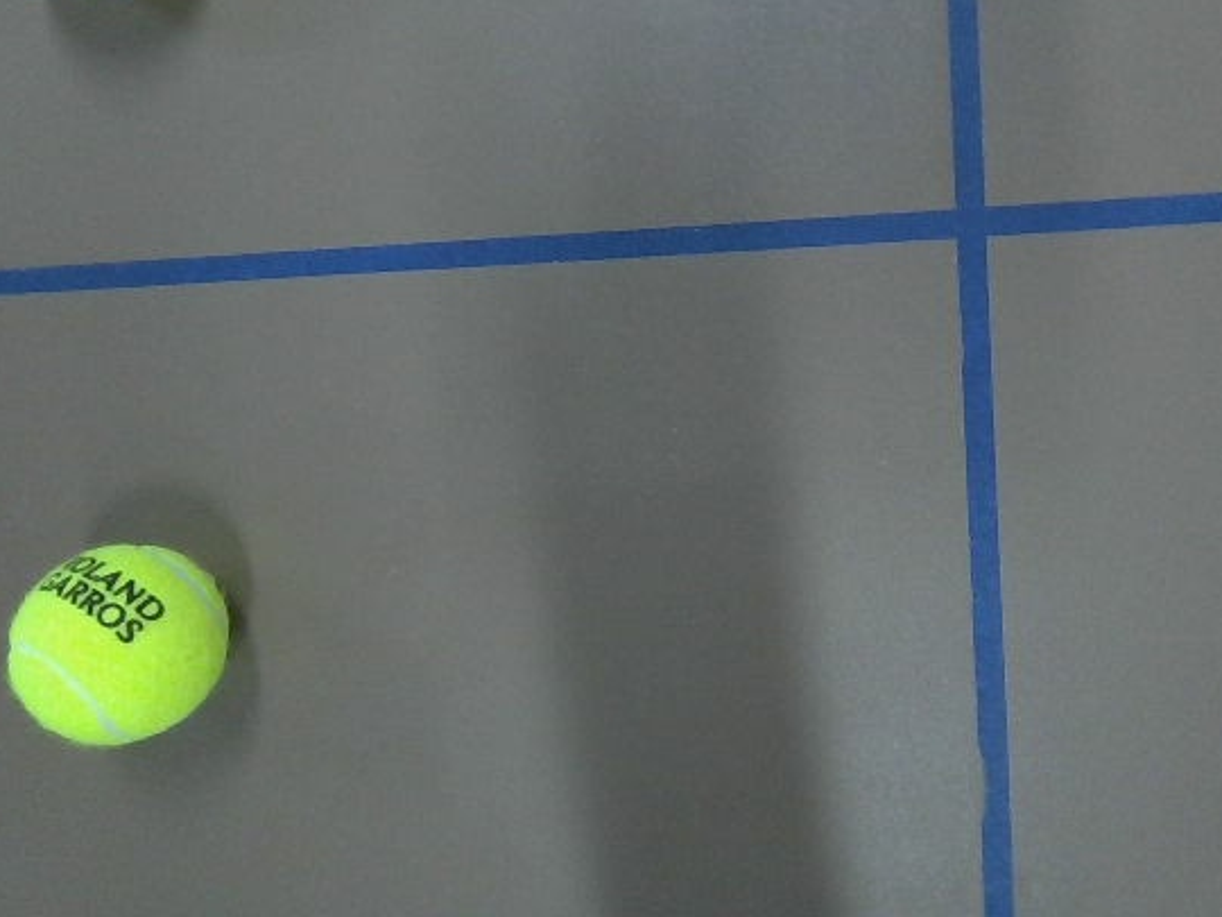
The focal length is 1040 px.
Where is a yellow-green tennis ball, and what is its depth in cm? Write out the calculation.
Position in the image: (121, 635)
Endpoints: (117, 546), (117, 743)
Size in pixels = 743 - 546 = 197 px
Real size ≈ 6.6 cm
Distance from the camera = focal length · real size / size in pixels = 1040 · 6.6 / 197 = 34.8 cm
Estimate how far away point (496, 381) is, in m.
0.39
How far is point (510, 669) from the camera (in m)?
0.39
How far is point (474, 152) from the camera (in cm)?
38.6
